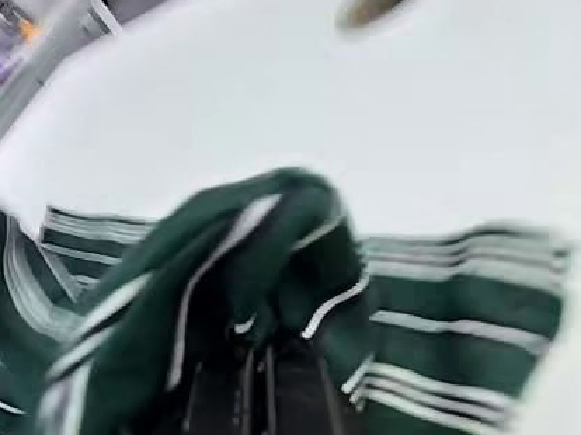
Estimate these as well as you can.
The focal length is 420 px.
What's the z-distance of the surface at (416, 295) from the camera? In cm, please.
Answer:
I'd estimate 12.3 cm.
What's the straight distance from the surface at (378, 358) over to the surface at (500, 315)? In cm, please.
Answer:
That's roughly 3.3 cm.
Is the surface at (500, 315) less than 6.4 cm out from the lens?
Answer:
No.
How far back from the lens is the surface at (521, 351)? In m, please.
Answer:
0.104 m or so.
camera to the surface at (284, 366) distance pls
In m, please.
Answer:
I'd estimate 0.073 m.
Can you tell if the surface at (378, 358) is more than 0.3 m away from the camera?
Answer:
No.
